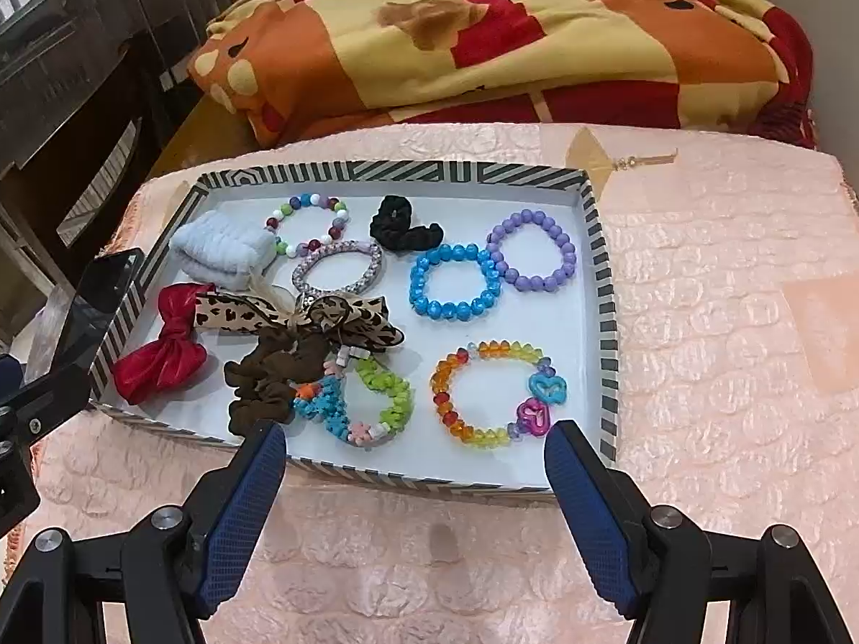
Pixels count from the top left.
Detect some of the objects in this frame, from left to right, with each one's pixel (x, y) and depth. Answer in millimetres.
1. black smartphone: [101, 289]; 332 mm
2. red bow hair tie: [165, 362]; 262 mm
3. white fluffy scrunchie: [217, 249]; 298 mm
4. colorful beaded bracelet: [322, 400]; 244 mm
5. striped shallow box: [334, 173]; 338 mm
6. colorful beaded bracelet: [340, 218]; 331 mm
7. leopard print bow: [361, 323]; 247 mm
8. black scrunchie: [390, 227]; 303 mm
9. blue beaded bracelet: [462, 311]; 271 mm
10. colorful beaded bracelet: [547, 387]; 235 mm
11. purple beaded bracelet: [567, 270]; 279 mm

